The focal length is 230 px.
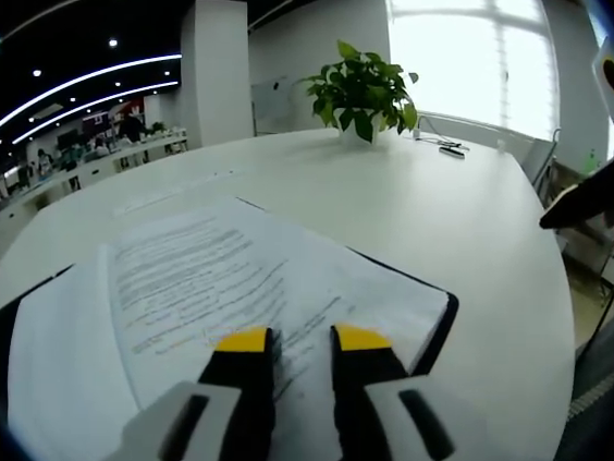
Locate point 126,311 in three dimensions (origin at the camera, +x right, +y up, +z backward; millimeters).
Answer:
(-134, -62, -124)

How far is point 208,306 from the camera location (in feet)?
0.451

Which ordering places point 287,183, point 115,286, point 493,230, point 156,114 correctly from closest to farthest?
1. point 115,286
2. point 493,230
3. point 287,183
4. point 156,114

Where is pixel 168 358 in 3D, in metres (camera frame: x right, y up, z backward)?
(-0.079, -0.074, -0.099)

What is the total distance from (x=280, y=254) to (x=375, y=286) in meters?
0.082

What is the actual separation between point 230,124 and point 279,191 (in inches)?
105.92

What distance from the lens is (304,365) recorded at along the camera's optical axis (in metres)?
0.101

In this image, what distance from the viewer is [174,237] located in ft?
0.714

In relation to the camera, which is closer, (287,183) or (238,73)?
(287,183)

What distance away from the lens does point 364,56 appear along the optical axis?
62.1 cm

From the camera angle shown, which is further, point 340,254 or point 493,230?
point 493,230

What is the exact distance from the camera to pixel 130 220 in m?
0.280

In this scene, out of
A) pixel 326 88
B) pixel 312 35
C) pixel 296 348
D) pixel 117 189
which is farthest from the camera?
pixel 312 35

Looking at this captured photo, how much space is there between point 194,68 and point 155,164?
216.8 centimetres

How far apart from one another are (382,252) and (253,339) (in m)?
0.147

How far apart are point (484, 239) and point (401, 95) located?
22.93 inches

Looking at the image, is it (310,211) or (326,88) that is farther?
(326,88)

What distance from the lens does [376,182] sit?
378 millimetres

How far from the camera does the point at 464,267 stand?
0.175 meters

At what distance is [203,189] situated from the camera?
38.2 cm

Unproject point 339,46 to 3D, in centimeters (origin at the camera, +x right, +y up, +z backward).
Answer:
(12.2, 66.6, -62.9)

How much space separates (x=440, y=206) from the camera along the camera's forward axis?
0.290m

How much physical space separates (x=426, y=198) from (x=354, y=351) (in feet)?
0.984
